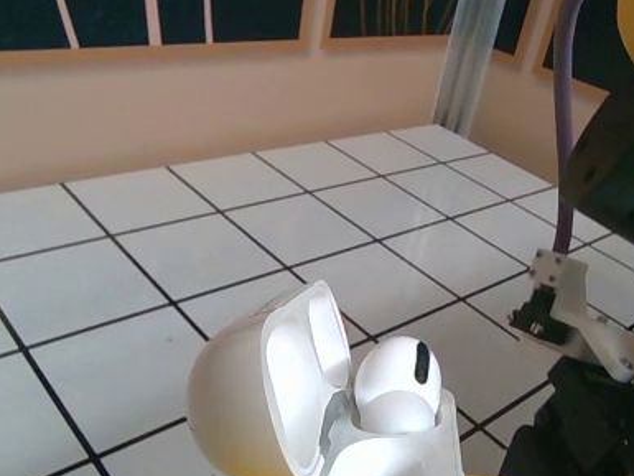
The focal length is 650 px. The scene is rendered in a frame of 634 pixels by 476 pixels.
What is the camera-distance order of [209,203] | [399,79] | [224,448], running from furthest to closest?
[399,79]
[209,203]
[224,448]

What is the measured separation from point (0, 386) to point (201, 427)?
1.128ft

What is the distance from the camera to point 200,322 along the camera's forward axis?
448mm

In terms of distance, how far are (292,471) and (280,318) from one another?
20mm

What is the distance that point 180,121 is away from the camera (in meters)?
0.652

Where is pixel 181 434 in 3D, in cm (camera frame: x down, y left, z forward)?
(10.9, 7.4, 36.0)

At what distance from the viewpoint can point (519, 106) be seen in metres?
0.840

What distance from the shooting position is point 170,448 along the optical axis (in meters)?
0.350

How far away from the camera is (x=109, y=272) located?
0.483m

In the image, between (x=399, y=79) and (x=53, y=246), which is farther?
(x=399, y=79)

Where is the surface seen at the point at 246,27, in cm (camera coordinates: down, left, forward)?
(-20.4, 6.8, 65.2)

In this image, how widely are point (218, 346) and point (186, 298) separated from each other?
1.312 ft

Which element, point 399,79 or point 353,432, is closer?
point 353,432

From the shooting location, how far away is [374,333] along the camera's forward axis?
46.3 cm

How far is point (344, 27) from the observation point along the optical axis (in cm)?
73.1

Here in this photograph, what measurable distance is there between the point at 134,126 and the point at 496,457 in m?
0.438

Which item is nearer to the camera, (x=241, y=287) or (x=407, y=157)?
(x=241, y=287)

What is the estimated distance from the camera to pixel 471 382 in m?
0.429

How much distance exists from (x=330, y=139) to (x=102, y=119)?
0.944 feet

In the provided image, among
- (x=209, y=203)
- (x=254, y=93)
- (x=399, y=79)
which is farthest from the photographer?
(x=399, y=79)

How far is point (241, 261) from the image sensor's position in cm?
52.1

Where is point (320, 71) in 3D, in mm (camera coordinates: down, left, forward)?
(-185, -5, 739)

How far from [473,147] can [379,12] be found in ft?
0.664
